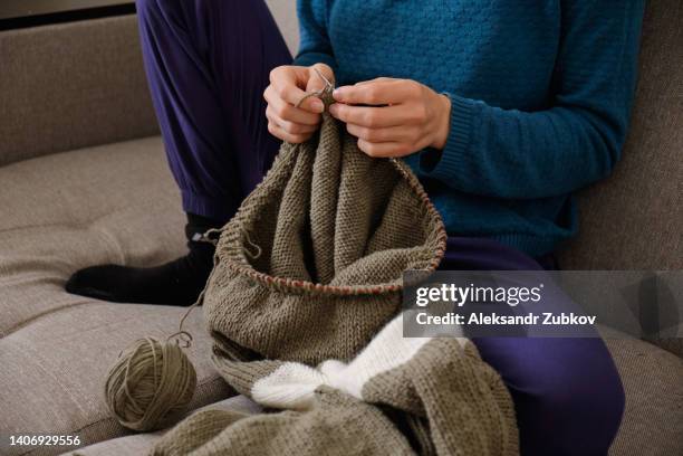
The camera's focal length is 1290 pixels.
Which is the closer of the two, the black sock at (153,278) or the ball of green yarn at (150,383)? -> The ball of green yarn
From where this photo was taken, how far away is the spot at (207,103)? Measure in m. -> 1.673 meters
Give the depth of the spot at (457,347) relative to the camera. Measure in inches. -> 51.9 inches
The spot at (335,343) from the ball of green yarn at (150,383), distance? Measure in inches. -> 8.1 inches
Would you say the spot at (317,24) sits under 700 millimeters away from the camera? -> No
